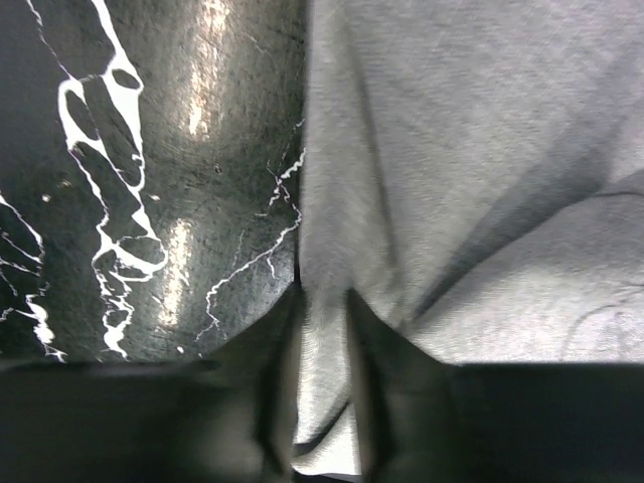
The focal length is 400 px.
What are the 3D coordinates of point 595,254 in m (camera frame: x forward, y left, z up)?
(0.118, -0.082, -0.002)

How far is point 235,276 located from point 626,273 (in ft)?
0.436

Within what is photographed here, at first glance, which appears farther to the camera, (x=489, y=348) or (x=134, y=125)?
(x=489, y=348)

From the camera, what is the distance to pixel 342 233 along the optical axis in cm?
12.5

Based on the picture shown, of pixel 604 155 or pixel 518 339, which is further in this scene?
pixel 518 339

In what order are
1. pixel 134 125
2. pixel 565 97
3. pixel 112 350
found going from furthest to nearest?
pixel 112 350
pixel 134 125
pixel 565 97

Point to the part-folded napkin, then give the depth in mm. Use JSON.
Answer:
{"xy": [453, 151], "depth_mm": 104}

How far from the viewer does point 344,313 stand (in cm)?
14.5

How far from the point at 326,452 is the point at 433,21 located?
0.179 metres

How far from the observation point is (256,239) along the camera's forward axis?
13.8 cm

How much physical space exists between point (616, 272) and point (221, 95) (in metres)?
0.132

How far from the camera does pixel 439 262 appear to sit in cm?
12.5

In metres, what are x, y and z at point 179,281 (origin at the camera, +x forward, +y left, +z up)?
(0.154, 0.057, -0.014)

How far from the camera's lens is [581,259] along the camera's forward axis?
4.69 inches

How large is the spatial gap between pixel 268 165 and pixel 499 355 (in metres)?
0.112

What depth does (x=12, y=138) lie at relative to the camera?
0.394 ft

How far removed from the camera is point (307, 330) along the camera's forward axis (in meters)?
0.154

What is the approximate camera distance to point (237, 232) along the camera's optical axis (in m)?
0.137
